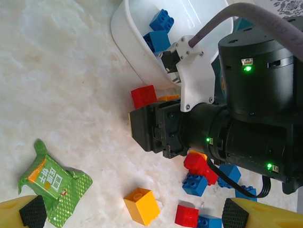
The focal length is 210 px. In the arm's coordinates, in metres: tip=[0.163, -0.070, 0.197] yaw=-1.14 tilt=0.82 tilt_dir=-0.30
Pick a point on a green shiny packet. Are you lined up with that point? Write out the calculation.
Green shiny packet: pixel (53, 182)
Spot straight below the gripper: (44, 175)
Error right in the picture ≈ 0.010 m
Error up in the picture ≈ -0.008 m
Picture right, in the arm's axes = (cos(yaw), sin(yaw)) = (cos(-1.14), sin(-1.14)) = (0.418, -0.909)
Picture up, in the arm's axes = (-sin(yaw), cos(yaw)) = (0.909, 0.418)
Move = error right × picture right + error up × picture up = 0.010 × (0.418, -0.909) + (-0.008) × (0.909, 0.418) = (-0.003, -0.012) m
Goal = tip + move = (0.163, -0.070) + (-0.003, -0.012) = (0.160, -0.082) m
Distance to move = √((-0.003)² + (-0.012)²) = 0.012 m
Lined up (within 0.02 m)? 0.012 < 0.02, so yes
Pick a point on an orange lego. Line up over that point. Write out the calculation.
Orange lego: pixel (141, 206)
Spot straight below the gripper: (44, 175)
Error right in the picture ≈ 0.125 m
Error up in the picture ≈ -0.046 m
Picture right, in the arm's axes = (cos(yaw), sin(yaw)) = (cos(-1.14), sin(-1.14)) = (0.418, -0.909)
Picture up, in the arm's axes = (-sin(yaw), cos(yaw)) = (0.909, 0.418)
Move = error right × picture right + error up × picture up = 0.125 × (0.418, -0.909) + (-0.046) × (0.909, 0.418) = (0.010, -0.133) m
Goal = tip + move = (0.163, -0.070) + (0.010, -0.133) = (0.173, -0.203) m
Distance to move = √(0.010² + (-0.133)²) = 0.133 m
Lined up before the move (within 0.02 m)? 0.133 ≥ 0.02, so no
